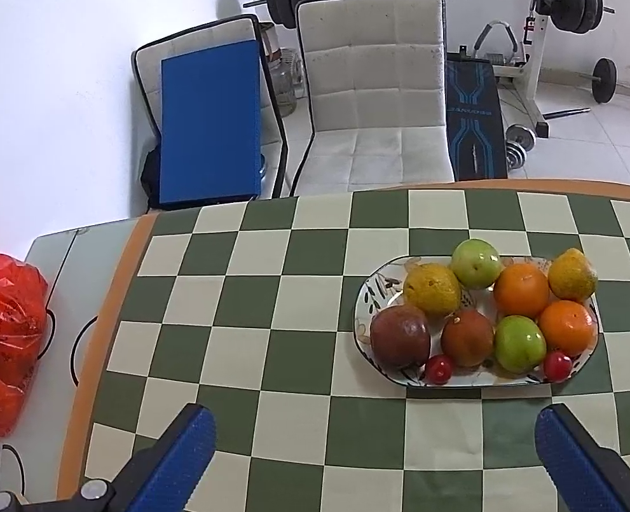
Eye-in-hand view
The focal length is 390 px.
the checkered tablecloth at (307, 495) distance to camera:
33.8 cm
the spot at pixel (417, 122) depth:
109.8 cm
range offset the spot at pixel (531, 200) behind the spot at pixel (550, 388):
15.1 cm
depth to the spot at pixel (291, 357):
43.3 cm
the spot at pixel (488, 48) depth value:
179.9 cm
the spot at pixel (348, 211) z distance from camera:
54.6 cm
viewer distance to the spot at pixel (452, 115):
154.1 cm
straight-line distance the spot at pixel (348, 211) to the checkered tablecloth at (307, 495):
37.0 cm
